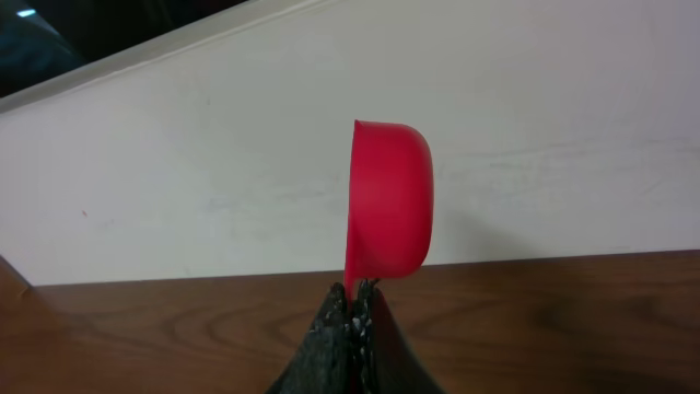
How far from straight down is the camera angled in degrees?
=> roughly 60°
